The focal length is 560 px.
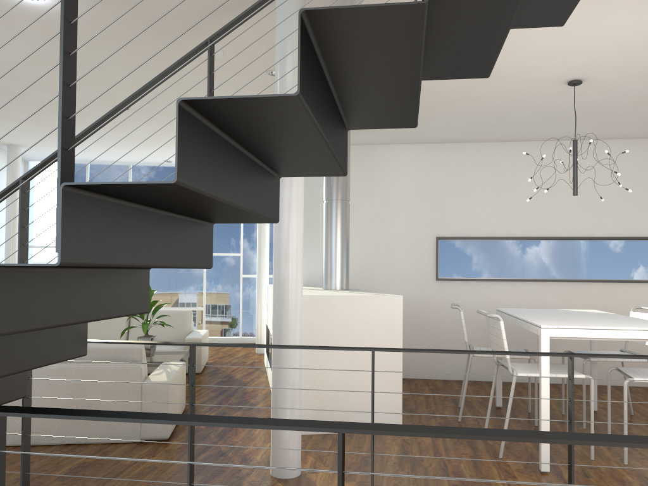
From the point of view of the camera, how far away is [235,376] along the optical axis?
17.3ft

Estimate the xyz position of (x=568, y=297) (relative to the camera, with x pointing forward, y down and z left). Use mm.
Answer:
(5052, 361, -2203)

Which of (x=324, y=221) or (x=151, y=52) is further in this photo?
(x=324, y=221)

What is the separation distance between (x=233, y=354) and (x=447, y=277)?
9.07 ft

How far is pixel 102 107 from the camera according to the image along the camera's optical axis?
4.89 meters

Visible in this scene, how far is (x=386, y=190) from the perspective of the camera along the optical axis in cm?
531

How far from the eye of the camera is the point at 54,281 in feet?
4.98

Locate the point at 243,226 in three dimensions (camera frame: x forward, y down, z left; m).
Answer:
(7.79, -0.43, 1.12)

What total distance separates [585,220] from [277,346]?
13.0 feet

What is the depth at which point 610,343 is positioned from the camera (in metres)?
4.99

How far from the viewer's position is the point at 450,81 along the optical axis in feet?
11.6

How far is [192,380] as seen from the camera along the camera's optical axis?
6.99 feet

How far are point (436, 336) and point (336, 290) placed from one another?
1317 mm

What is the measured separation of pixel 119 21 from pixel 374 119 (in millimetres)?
2086

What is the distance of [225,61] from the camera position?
3789 mm

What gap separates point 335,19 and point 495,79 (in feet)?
8.78

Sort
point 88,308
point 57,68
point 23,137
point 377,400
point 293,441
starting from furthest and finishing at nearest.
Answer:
point 23,137, point 57,68, point 377,400, point 293,441, point 88,308

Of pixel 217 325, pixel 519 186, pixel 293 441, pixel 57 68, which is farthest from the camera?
pixel 217 325

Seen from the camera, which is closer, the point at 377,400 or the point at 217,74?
the point at 377,400

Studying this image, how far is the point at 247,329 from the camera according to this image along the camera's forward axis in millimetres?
7760

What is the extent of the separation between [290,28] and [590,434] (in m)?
2.34

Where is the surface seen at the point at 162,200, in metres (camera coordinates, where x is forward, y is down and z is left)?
(1.40, -0.14, 0.40)

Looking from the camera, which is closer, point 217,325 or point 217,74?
point 217,74
